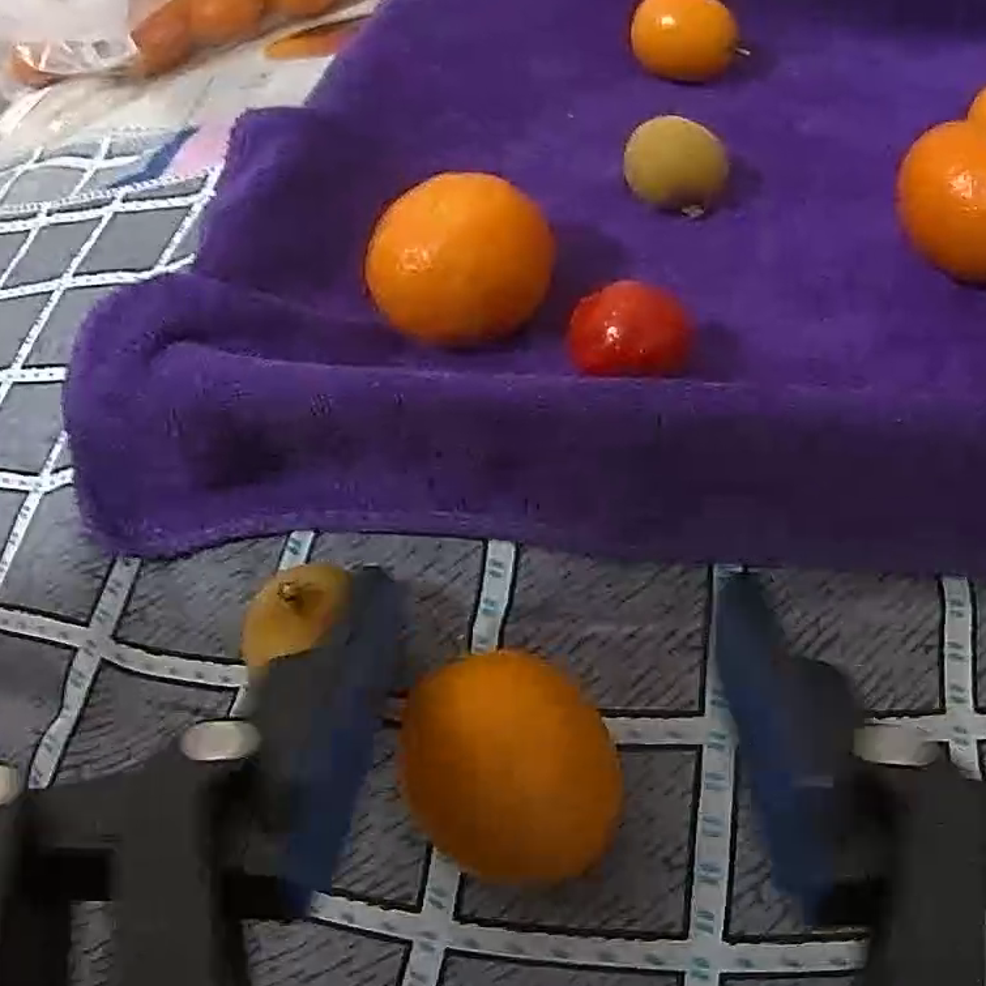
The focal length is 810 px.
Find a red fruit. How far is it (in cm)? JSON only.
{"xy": [626, 328], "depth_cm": 15.0}
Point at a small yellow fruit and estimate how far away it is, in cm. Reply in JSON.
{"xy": [293, 605], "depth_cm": 12.7}
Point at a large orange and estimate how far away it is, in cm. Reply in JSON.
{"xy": [459, 257], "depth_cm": 16.3}
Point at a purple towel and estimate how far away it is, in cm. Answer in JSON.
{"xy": [802, 462], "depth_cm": 12.1}
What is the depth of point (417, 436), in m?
0.135
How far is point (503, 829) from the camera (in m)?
0.096
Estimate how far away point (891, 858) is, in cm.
6.1
